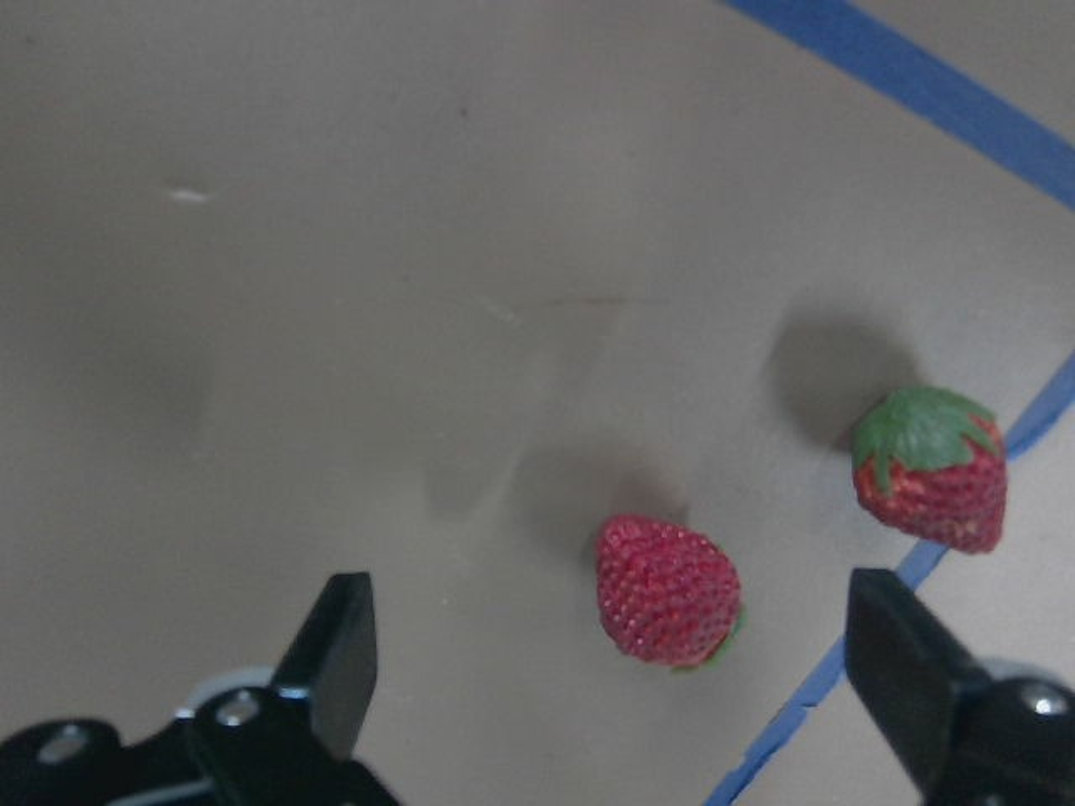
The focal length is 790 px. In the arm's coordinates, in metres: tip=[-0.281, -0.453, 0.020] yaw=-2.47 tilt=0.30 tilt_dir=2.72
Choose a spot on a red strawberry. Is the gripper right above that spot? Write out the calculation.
Red strawberry: at (931, 474)
Going straight down, the gripper lands at: (585, 512)
Offset right in the image ≈ 0.066 m
Offset up in the image ≈ 0.020 m
Image right, in the arm's axes = (cos(yaw), sin(yaw)) = (cos(-2.47), sin(-2.47)) = (-0.783, -0.622)
Image up, in the arm's axes = (-sin(yaw), cos(yaw)) = (0.622, -0.783)
Move = offset right · image right + offset up · image up = 0.066 · (-0.783, -0.622) + 0.020 · (0.622, -0.783) = (-0.039, -0.057) m
Goal = tip + move = (-0.281, -0.453) + (-0.039, -0.057) = (-0.320, -0.510) m
Length of the move = √((-0.039)² + (-0.057)²) = 0.069 m
Lined up (within 0.02 m)? 0.069 ≥ 0.02, so no
